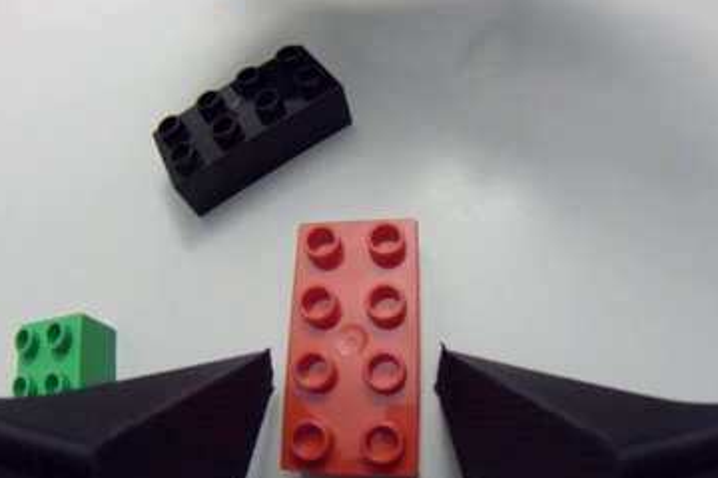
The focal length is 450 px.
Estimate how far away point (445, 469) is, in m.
0.104
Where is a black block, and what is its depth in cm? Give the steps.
Pixel: (256, 120)
Endpoints: (169, 175), (330, 74)
Span in pixels = sqrt((330 - 169)^2 + (175 - 74)^2) = 190 px
Real span ≈ 6.1 cm
Distance = focal length * real span / span in pixels = 450 * 6.1 / 190 = 14.4 cm
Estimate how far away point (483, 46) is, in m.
0.164
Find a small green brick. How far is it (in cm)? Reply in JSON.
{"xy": [64, 347], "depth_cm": 11.5}
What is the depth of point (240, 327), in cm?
13.0
